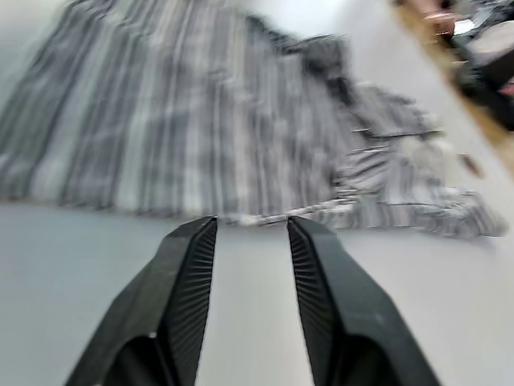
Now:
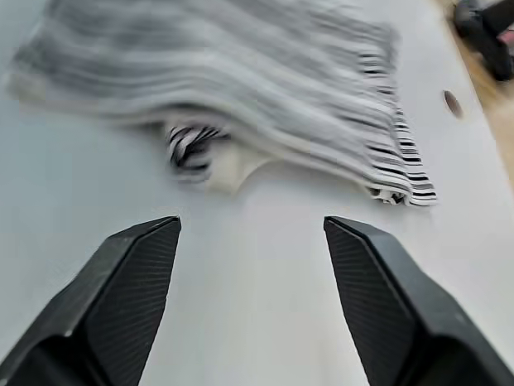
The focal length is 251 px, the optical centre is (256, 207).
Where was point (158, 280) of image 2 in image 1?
on the gripper
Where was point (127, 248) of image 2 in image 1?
on the gripper
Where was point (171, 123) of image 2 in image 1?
moved
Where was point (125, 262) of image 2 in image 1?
on the gripper
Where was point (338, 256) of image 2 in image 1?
on the gripper
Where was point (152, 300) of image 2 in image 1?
on the gripper
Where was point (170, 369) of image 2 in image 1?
out of view
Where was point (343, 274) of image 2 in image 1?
on the gripper
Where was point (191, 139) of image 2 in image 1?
moved
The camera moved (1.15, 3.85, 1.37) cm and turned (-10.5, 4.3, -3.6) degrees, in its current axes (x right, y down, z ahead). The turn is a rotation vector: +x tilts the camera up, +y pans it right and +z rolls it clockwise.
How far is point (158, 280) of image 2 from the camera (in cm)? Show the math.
In image 1: it moves with the camera, so can't triangulate
Depth ≈ 8.2 cm
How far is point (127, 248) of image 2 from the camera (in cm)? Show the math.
In image 1: it moves with the camera, so can't triangulate
Depth ≈ 6.7 cm
